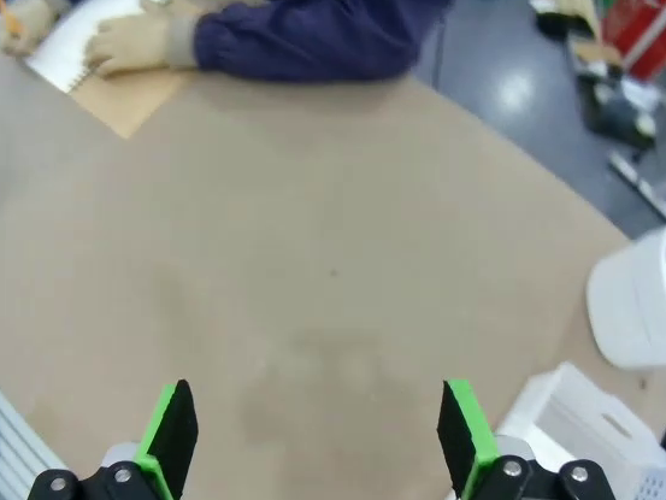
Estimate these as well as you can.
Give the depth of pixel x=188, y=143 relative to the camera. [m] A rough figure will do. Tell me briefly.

0.47 m.

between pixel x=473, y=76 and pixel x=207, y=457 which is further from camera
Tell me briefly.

Pixel x=473, y=76.

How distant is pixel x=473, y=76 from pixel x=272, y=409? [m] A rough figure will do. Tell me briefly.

My estimate is 1.59 m.

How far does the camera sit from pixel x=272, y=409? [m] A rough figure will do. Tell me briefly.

The depth is 0.40 m.

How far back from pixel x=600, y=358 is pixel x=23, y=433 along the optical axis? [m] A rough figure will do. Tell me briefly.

0.08 m, approximately.

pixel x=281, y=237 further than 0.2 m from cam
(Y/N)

Y

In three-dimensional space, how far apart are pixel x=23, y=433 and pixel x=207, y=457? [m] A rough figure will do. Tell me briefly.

Around 0.37 m, point to point.

